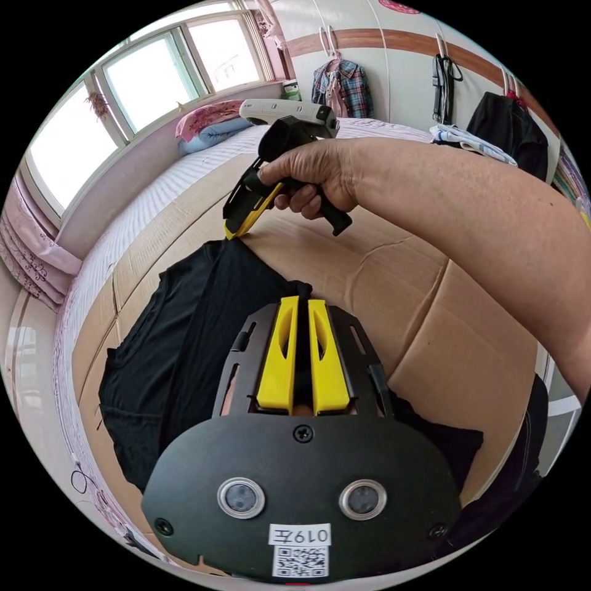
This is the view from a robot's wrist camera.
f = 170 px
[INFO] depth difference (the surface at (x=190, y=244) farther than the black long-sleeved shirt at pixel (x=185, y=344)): 15.9 cm
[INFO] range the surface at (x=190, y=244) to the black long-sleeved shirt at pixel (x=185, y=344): 31.8 cm
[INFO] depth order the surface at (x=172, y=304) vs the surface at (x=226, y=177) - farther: The surface at (x=226, y=177)
